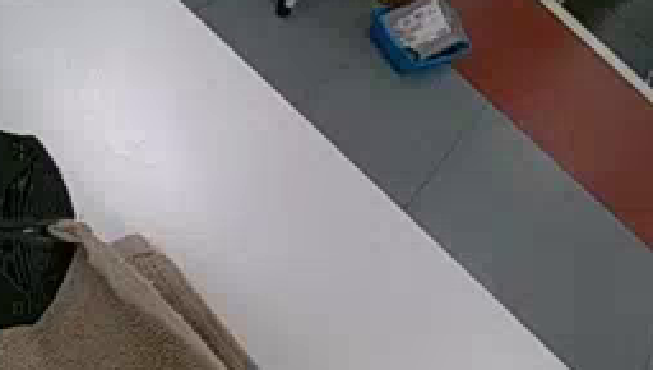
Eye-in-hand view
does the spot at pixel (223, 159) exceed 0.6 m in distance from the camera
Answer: no
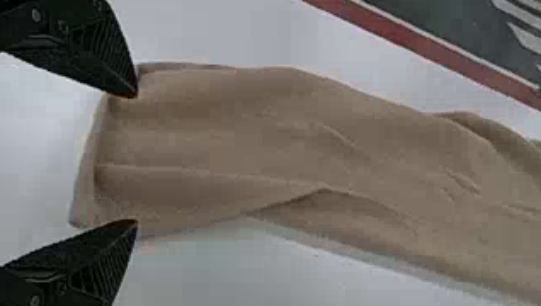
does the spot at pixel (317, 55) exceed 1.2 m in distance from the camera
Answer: no
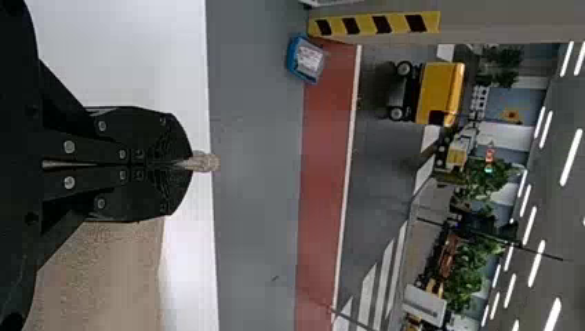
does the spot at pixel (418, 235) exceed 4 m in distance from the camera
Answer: yes
